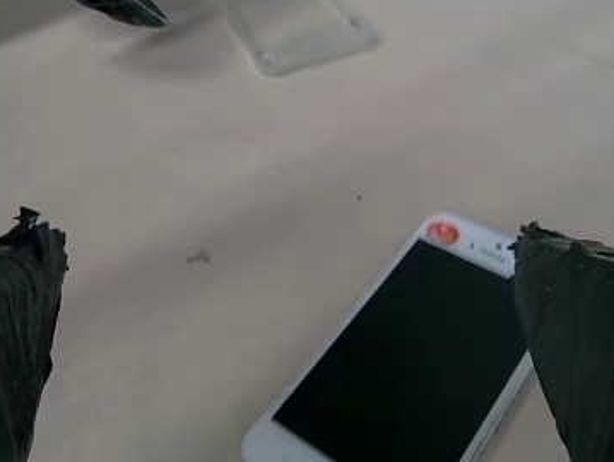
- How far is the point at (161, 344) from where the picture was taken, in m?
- About 0.223m.
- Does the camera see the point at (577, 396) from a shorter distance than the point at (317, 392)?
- Yes
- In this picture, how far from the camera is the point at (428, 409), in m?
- I'd say 0.199m.
